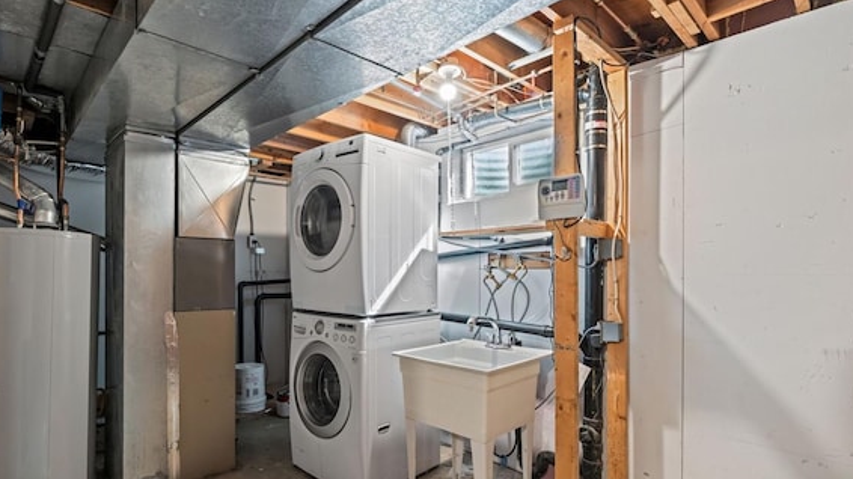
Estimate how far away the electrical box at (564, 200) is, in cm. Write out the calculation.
Opposite edges: (537, 198), (585, 198)
Real span ≈ 19.7 cm
Span in the image = 585 − 537 = 48 px
Focal length ≈ 460 px
Distance = focal length × real span ÷ span in the image = 460 × 19.7 ÷ 48 = 188.8 cm
